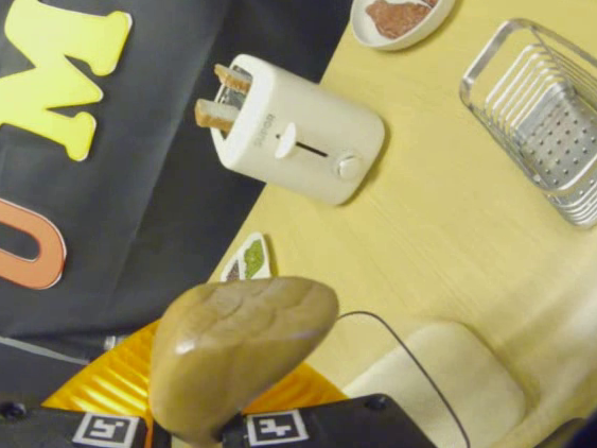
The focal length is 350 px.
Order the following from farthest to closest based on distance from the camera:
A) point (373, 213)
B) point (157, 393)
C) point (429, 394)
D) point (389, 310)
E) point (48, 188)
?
point (48, 188), point (373, 213), point (389, 310), point (429, 394), point (157, 393)

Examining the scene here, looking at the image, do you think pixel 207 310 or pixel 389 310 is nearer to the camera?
pixel 207 310

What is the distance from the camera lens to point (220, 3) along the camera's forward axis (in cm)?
51.2

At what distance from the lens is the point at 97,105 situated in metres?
0.570

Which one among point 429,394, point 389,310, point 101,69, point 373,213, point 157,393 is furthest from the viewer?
point 101,69

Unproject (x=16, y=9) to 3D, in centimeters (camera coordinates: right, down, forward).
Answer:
(-54.6, -51.2, 38.6)

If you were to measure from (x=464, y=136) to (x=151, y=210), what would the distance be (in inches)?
25.80

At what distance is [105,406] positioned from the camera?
0.238 ft

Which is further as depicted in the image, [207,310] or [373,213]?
[373,213]

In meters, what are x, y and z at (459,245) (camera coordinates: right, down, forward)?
(0.147, 0.025, 0.281)

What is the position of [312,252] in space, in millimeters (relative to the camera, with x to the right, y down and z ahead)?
(20, 44, 475)

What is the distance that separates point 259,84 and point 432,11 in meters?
0.260

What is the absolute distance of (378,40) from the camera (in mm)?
423

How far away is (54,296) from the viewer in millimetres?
738

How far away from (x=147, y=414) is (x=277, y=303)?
52 millimetres

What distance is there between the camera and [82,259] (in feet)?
2.368

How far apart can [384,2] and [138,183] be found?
2.083 feet

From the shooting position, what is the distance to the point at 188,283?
33.18 inches

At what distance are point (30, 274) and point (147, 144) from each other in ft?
1.706

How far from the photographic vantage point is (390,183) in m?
0.381

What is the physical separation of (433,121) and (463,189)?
99 millimetres

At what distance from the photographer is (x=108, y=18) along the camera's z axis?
0.474 metres
